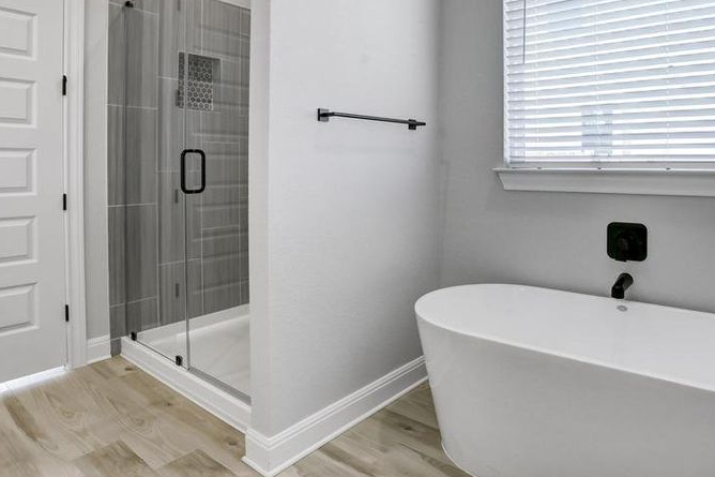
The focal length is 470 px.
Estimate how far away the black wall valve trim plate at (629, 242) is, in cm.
197.2
